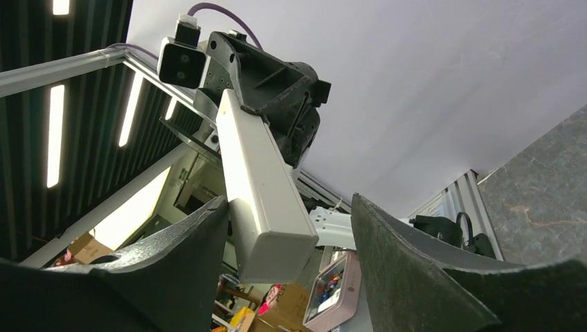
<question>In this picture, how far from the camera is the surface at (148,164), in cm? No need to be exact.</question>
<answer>408 cm.</answer>
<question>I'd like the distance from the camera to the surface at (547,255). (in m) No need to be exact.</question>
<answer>Close to 0.43 m.</answer>
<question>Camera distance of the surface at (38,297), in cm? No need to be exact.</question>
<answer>4 cm from the camera.</answer>
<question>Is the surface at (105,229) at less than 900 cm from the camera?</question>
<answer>Yep</answer>
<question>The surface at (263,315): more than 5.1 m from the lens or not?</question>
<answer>Nope</answer>
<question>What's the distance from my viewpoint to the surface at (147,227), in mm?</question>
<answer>Estimated at 3817 mm.</answer>
